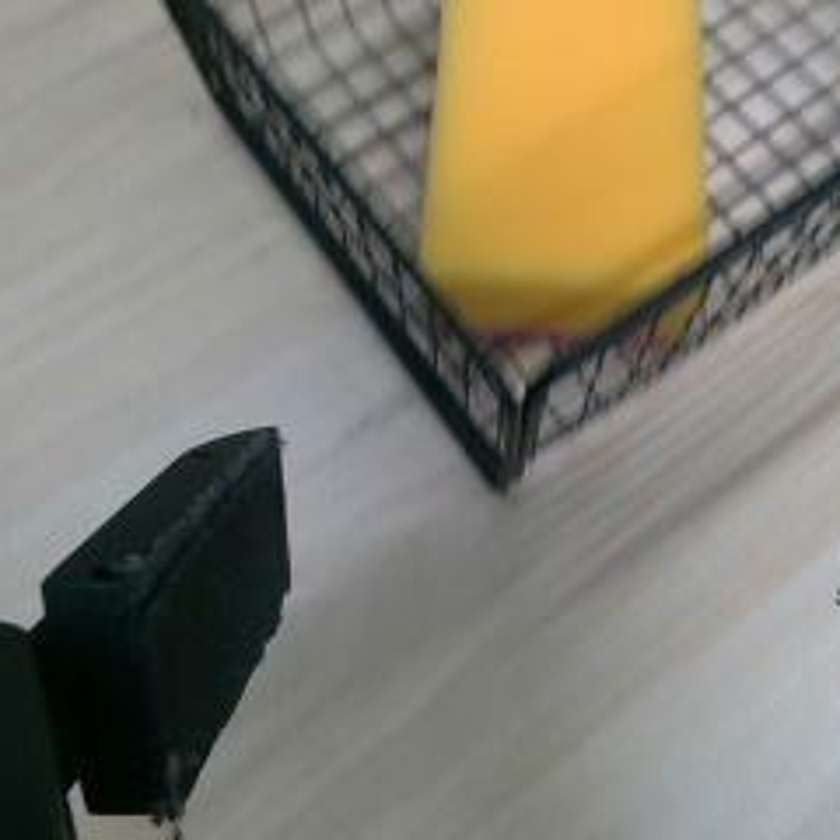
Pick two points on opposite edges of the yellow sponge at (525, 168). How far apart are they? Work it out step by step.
Real span ≈ 6.7 cm
Opposite edges: (428, 168), (701, 168)
Apparent span = 701 − 428 = 273 px
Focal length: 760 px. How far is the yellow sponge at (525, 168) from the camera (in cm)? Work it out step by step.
Depth = focal length × real span ÷ apparent span = 760 × 6.7 ÷ 273 = 18.7 cm
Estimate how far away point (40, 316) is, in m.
0.210
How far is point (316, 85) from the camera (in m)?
0.230
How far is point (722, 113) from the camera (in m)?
0.228
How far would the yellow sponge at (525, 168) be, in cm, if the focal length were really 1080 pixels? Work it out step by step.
Depth = focal length × real span ÷ apparent span = 1080 × 6.7 ÷ 273 = 26.5 cm
